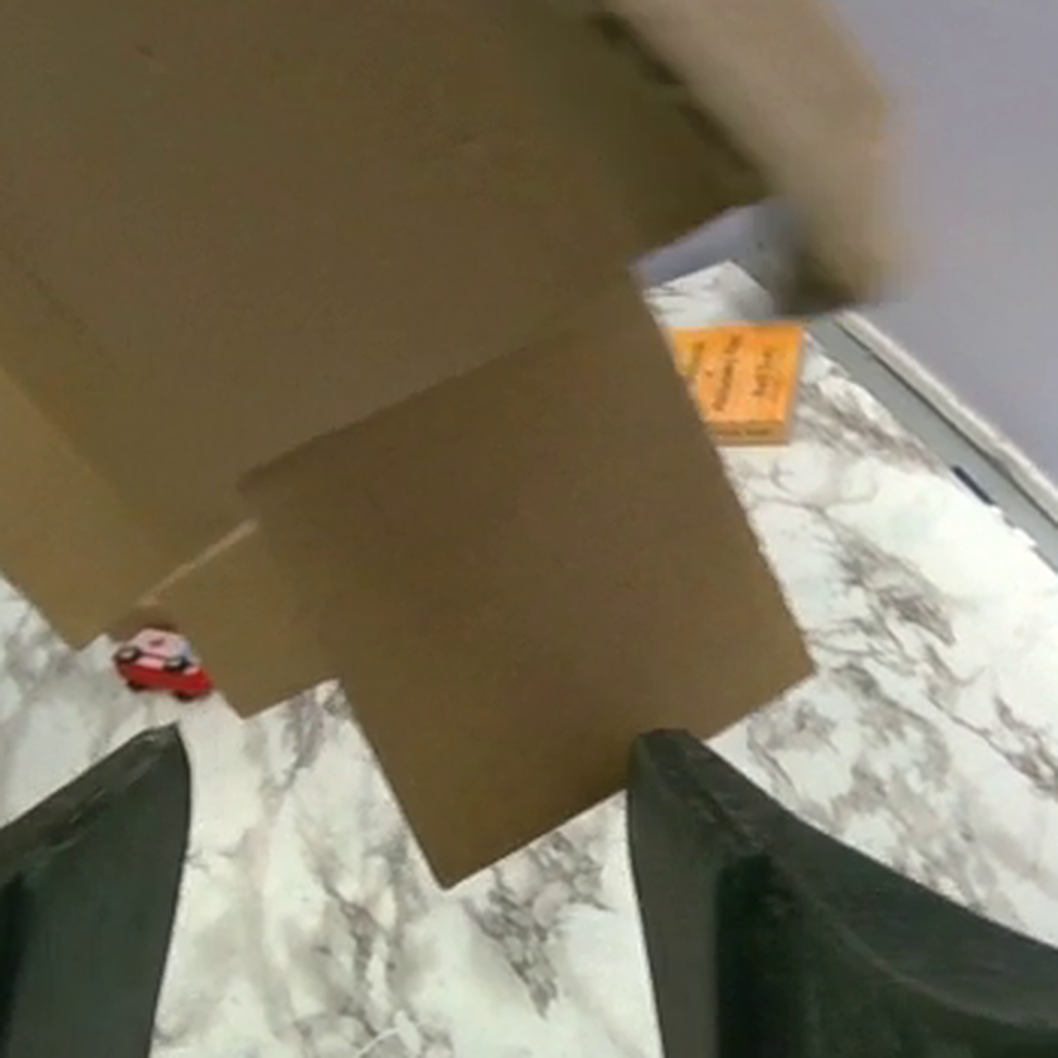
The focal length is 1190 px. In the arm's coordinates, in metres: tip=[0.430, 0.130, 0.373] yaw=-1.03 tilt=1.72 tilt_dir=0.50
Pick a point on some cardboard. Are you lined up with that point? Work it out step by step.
Cardboard: at (527, 606)
Where the gripper would land, going straight down: (428, 797)
Offset right in the picture ≈ 0.017 m
Offset up in the picture ≈ 0.014 m
Picture right, in the arm's axes = (cos(yaw), sin(yaw)) = (cos(-1.03), sin(-1.03)) = (0.515, -0.857)
Picture up, in the arm's axes = (-sin(yaw), cos(yaw)) = (0.857, 0.515)
Move = offset right × picture right + offset up × picture up = 0.017 × (0.515, -0.857) + 0.014 × (0.857, 0.515) = (0.021, -0.007) m
Goal = tip + move = (0.430, 0.130) + (0.021, -0.007) = (0.451, 0.123) m
Distance to move = √(0.021² + (-0.007)²) = 0.022 m
Lined up (within 0.02 m)? 0.022 ≥ 0.02, so no
